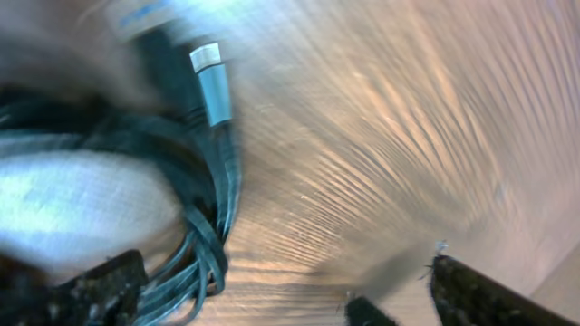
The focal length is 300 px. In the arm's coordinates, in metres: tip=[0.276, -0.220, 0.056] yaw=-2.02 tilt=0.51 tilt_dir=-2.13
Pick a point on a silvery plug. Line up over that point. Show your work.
Silvery plug: pixel (210, 86)
Spot straight below the gripper: (224, 173)
Offset right in the picture ≈ -0.002 m
Offset up in the picture ≈ 0.043 m
Picture right, in the arm's axes = (cos(yaw), sin(yaw)) = (cos(-2.02), sin(-2.02)) = (-0.434, -0.901)
Picture up, in the arm's axes = (-sin(yaw), cos(yaw)) = (0.901, -0.434)
Move = offset right × picture right + offset up × picture up = -0.002 × (-0.434, -0.901) + 0.043 × (0.901, -0.434) = (0.040, -0.017) m
New position = tip + move = (0.276, -0.220) + (0.040, -0.017) = (0.316, -0.237) m
Distance to move = √(0.040² + (-0.017)²) = 0.043 m
Already lined up (within 0.02 m)? 0.043 ≥ 0.02, so no
